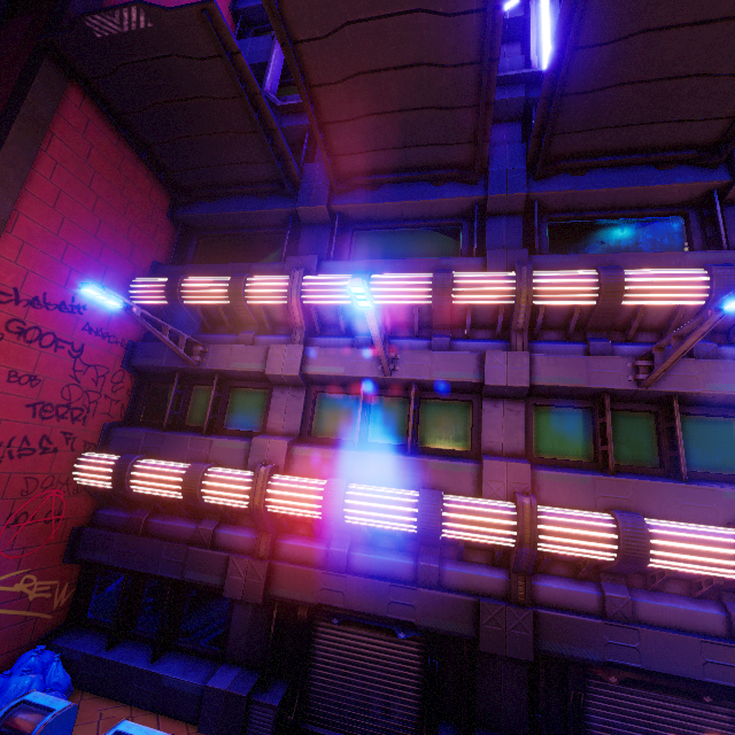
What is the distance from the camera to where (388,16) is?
6.44 m

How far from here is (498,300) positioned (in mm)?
7789

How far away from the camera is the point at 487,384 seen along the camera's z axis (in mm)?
7574

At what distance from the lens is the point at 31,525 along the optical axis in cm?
779

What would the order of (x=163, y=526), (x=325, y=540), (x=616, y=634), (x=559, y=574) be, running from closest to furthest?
(x=616, y=634) → (x=559, y=574) → (x=325, y=540) → (x=163, y=526)

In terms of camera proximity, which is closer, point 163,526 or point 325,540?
point 325,540

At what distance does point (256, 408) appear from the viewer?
9.46 meters

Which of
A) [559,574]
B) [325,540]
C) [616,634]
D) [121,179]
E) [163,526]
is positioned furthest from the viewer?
[121,179]

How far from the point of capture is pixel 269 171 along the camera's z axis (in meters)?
10.1

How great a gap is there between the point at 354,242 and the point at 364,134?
2.58 metres

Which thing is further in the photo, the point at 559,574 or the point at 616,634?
the point at 559,574

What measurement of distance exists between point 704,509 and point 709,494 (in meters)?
0.27

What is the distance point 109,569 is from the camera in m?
8.84

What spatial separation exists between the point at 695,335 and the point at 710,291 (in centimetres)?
214

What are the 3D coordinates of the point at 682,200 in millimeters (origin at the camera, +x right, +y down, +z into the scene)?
(7171, -3801, 8359)

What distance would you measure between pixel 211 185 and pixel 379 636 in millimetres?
12190

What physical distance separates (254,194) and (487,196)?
6495mm

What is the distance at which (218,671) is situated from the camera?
7.38m

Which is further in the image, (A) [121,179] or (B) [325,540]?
(A) [121,179]

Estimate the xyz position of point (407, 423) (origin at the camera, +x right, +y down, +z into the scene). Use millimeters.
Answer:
(920, 1293, 8531)

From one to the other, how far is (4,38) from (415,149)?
9.91 m

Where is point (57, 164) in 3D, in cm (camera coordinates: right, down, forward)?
(-674, -441, 800)

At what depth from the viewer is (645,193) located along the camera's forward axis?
27.4ft
